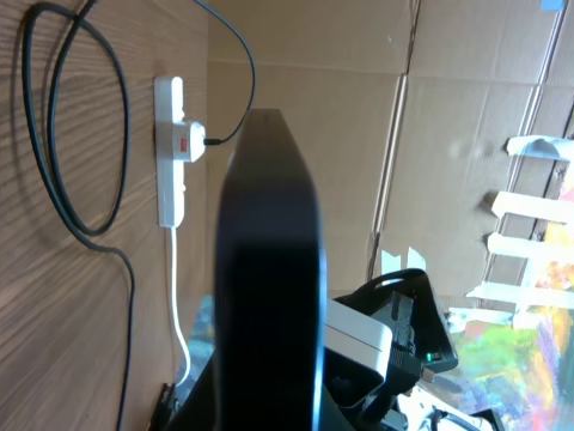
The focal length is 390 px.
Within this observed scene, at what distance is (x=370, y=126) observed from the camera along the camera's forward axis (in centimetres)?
92.1

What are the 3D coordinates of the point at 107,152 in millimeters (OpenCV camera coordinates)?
(-169, -59, 355)

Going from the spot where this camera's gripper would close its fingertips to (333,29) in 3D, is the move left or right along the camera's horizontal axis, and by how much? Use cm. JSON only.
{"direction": "right", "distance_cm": 10.5}

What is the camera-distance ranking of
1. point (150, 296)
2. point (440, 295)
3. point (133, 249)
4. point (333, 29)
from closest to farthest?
point (133, 249) < point (150, 296) < point (333, 29) < point (440, 295)

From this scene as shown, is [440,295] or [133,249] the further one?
[440,295]

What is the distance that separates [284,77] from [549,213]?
2.457 feet

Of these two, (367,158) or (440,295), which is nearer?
(367,158)

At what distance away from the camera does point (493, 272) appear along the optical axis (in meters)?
1.06

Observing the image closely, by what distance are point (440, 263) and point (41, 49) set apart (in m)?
1.01

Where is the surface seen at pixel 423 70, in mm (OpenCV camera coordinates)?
(304, -324, 881)

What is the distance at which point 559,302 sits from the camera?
3.624 feet

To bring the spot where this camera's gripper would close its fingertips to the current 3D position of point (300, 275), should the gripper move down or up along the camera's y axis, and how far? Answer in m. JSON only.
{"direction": "up", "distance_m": 0.026}

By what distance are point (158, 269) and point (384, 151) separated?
615mm

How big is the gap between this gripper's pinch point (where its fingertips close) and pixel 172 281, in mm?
574

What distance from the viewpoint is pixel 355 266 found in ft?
3.44

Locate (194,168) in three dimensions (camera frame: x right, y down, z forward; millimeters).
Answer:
(-186, -94, 769)

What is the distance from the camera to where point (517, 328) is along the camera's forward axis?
3.705 ft

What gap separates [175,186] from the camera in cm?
53.6

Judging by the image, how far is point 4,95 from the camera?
0.693ft

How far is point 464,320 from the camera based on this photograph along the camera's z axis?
43.81 inches

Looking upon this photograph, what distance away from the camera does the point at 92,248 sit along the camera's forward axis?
30.7cm

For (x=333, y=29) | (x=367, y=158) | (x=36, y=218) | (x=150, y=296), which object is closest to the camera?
(x=36, y=218)

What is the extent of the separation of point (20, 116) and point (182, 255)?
19.43 inches

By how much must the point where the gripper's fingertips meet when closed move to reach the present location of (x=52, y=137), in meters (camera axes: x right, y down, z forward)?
(-0.153, -0.087, 0.158)

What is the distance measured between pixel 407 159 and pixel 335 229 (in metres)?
0.24

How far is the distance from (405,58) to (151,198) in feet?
2.17
